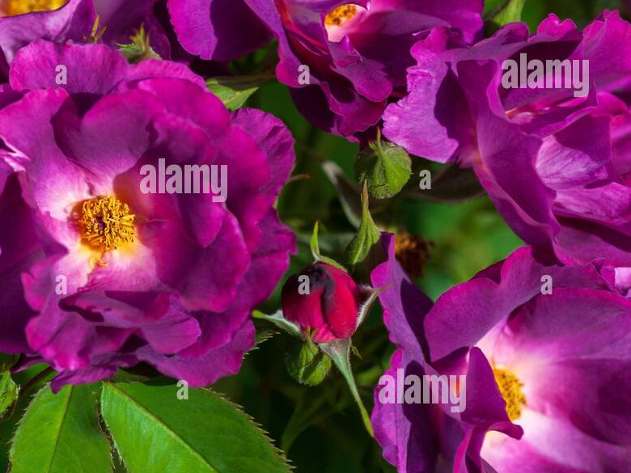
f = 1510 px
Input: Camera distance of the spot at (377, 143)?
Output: About 257 mm.
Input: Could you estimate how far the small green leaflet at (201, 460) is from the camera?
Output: Its depth is about 265 mm.
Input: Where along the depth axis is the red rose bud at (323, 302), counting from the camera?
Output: Somewhere near 250 mm.
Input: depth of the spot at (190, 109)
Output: Maybe 243 mm.
